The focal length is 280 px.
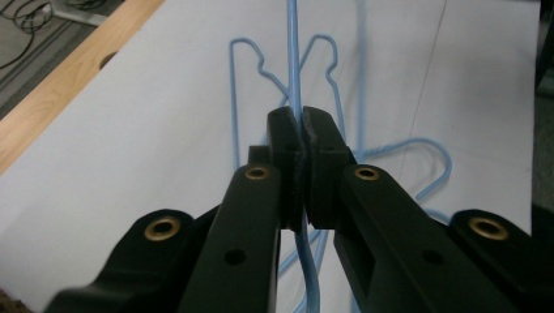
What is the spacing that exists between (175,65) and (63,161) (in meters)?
0.170

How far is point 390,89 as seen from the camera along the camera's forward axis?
318 millimetres

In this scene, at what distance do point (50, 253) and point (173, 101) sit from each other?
0.637 feet

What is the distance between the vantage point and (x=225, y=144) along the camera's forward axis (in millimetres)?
302

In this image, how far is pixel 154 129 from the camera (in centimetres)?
31.9

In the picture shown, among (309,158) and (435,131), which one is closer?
(309,158)

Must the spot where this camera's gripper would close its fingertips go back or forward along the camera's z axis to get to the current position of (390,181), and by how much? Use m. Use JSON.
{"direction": "back", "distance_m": 0.030}

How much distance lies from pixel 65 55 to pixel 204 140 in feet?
5.266

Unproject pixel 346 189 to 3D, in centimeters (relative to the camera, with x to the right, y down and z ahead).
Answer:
(1.9, 0.9, 7.7)

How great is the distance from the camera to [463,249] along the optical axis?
0.203ft

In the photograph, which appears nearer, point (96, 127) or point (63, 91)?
point (96, 127)

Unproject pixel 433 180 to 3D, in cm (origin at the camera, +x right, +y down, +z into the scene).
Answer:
(14.5, 2.2, 26.2)

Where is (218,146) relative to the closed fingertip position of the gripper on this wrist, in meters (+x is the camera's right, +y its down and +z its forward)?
(-0.066, -0.006, 0.194)

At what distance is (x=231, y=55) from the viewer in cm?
36.6

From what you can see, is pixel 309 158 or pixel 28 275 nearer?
pixel 309 158

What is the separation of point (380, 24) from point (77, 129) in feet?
1.300

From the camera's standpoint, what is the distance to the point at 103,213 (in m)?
0.275

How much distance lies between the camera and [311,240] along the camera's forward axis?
0.804ft

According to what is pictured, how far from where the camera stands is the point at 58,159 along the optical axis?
0.310 m

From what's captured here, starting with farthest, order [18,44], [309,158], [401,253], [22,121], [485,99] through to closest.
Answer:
[18,44], [22,121], [485,99], [309,158], [401,253]

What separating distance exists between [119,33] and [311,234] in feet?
1.404

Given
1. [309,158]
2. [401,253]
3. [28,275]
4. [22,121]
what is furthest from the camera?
[22,121]

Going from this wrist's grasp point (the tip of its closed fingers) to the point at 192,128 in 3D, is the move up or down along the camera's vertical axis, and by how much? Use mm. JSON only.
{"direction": "up", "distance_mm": 27}

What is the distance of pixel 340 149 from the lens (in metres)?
0.088

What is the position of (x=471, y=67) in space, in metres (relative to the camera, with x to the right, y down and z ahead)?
(0.222, -0.103, 0.321)

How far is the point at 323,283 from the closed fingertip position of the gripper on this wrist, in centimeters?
16.6

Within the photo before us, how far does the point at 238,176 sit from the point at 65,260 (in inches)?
10.49
